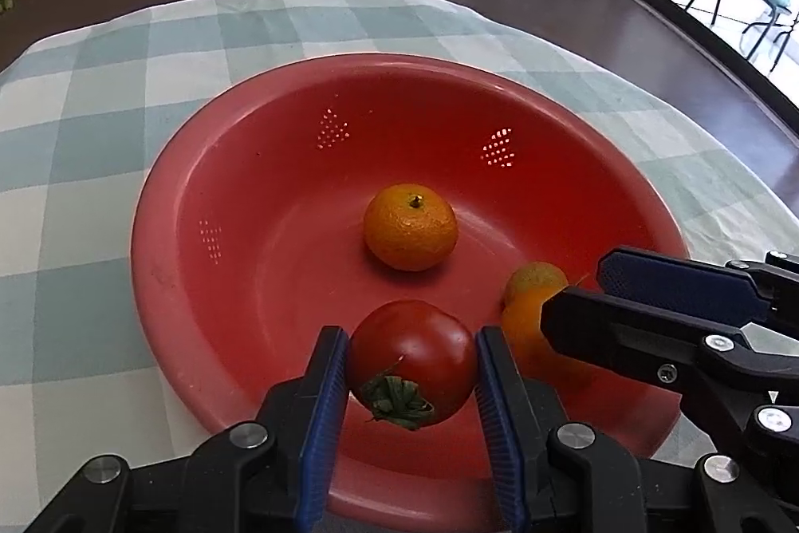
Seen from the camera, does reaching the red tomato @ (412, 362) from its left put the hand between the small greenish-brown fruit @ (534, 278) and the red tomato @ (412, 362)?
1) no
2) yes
1)
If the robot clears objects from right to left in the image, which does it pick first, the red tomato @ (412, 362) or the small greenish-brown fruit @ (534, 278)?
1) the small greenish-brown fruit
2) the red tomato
1)
